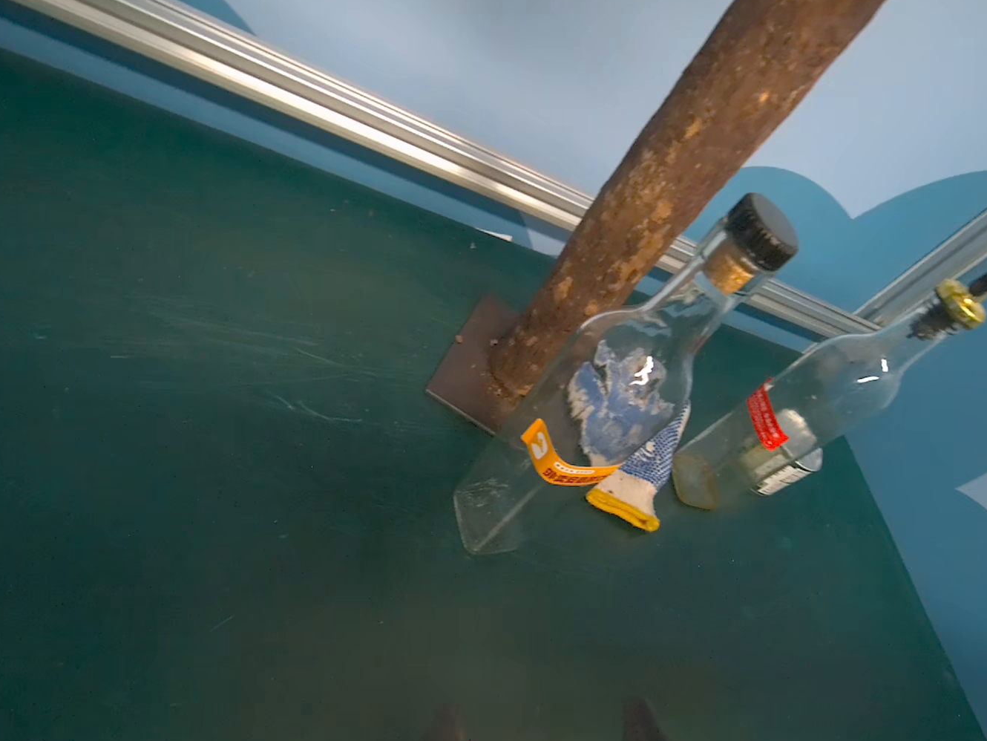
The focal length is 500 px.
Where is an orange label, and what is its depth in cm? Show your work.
Position in the image: (572, 476)
Endpoints: (522, 437), (596, 482)
Span in pixels = sqrt((596 - 522)**2 + (482 - 437)**2) = 87 px
Physical span ~ 4.8 cm
Depth = focal length * physical span / span in pixels = 500 * 4.8 / 87 = 27.6 cm
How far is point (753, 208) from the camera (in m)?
0.183
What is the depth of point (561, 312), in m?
0.362
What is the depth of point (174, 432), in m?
0.299
